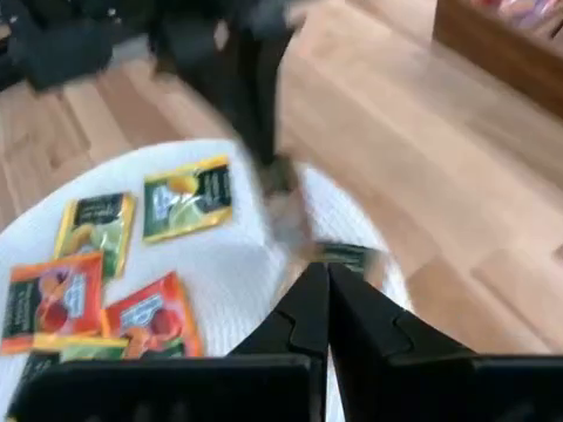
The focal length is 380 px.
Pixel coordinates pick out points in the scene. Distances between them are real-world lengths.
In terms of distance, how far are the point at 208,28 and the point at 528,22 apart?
26.9cm

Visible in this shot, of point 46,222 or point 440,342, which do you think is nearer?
point 440,342

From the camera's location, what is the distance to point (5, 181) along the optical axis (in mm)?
380

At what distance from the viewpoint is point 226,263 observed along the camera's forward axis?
0.908ft

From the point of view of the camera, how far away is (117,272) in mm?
291

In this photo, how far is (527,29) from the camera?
0.275 m

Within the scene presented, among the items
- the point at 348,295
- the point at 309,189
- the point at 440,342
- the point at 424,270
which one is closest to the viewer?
the point at 440,342

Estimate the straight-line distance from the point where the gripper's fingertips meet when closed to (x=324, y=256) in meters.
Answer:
0.155

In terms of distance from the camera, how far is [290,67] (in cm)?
38.1

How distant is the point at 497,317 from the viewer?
0.727 feet

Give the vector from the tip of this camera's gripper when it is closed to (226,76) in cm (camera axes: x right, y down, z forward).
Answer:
(-4.1, -8.7, 8.4)

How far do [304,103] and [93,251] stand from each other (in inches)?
8.63

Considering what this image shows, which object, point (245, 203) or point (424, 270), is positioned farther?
point (245, 203)

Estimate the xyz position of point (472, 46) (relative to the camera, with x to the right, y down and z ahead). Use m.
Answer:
(0.165, -0.142, 0.322)

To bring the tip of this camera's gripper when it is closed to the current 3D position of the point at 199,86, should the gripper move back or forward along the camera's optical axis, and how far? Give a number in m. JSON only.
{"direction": "forward", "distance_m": 0.088}

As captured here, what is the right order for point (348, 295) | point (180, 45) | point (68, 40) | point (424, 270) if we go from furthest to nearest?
point (424, 270) > point (180, 45) > point (68, 40) > point (348, 295)

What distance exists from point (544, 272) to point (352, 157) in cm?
15.4

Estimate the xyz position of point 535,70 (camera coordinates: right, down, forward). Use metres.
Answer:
(0.193, -0.107, 0.282)

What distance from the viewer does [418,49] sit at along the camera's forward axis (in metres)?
0.356

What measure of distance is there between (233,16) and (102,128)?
259 mm

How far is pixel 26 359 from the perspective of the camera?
268 millimetres

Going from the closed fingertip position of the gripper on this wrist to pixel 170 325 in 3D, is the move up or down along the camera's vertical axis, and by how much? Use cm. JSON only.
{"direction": "down", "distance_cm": 5.7}

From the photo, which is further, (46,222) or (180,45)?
(46,222)

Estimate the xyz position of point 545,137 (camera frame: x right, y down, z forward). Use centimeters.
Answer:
(19.9, -5.5, 27.8)

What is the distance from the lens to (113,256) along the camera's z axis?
29.8 centimetres

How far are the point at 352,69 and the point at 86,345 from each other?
31.9 centimetres

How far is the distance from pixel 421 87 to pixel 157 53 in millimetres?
240
